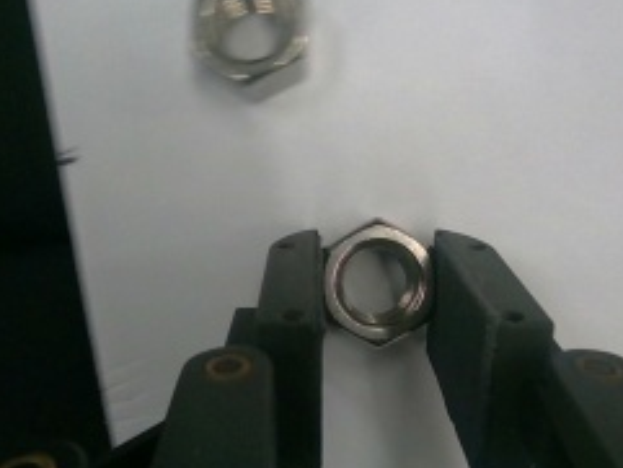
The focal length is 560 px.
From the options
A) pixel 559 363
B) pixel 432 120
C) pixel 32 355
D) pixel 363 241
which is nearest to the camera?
pixel 559 363

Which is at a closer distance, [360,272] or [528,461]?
[528,461]

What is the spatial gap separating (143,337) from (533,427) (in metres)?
0.076

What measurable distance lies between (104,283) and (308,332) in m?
0.059

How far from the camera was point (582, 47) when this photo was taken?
0.370 ft

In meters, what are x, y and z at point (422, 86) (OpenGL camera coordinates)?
(0.023, 0.030, -0.114)

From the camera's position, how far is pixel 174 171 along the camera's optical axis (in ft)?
0.380

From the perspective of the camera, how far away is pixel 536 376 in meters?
0.072

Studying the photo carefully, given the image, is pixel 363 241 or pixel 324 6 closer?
pixel 363 241

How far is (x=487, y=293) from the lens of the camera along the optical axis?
0.077 m

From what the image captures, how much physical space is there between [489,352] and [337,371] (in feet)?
0.149

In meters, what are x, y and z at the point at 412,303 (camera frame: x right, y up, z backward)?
(0.016, -0.011, -0.090)

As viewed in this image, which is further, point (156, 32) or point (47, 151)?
point (47, 151)

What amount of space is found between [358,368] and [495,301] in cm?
4.4

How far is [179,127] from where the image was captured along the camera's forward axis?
0.116 metres

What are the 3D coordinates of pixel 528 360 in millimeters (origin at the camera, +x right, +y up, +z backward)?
(28, -17, -72)

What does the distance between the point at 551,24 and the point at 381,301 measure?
6.8 cm

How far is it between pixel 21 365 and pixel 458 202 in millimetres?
186

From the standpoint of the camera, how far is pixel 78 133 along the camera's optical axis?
0.117 meters

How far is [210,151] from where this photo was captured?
0.115 m

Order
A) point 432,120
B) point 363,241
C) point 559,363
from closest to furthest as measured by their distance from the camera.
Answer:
point 559,363
point 363,241
point 432,120

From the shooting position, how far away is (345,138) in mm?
114

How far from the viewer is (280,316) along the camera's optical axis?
0.248 feet
